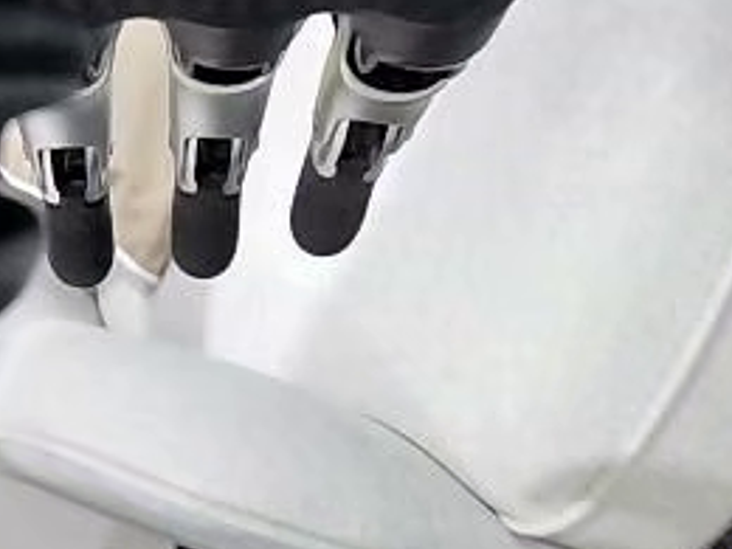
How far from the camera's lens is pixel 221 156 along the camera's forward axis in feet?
0.527

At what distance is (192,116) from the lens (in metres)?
0.151

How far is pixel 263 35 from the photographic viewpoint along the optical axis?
0.376 ft

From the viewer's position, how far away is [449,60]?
11.4 centimetres

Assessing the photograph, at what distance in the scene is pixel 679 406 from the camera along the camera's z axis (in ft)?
1.377

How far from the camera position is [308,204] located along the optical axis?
0.174m
